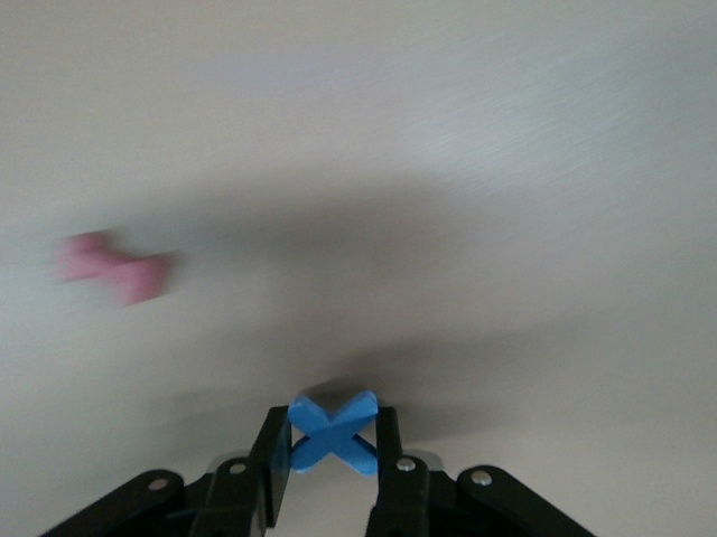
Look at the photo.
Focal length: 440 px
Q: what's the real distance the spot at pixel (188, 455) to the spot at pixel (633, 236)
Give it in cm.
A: I'd say 18.1 centimetres.
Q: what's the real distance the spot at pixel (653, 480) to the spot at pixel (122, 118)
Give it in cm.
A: I'd say 23.1 centimetres.
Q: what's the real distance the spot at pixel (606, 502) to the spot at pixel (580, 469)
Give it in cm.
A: I'd say 1.7 centimetres.
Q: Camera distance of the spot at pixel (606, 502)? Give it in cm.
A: Approximately 16.0 centimetres.
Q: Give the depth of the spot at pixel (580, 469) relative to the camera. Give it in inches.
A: It's roughly 6.2 inches from the lens.
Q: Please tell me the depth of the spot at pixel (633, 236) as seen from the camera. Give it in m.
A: About 0.146 metres from the camera.
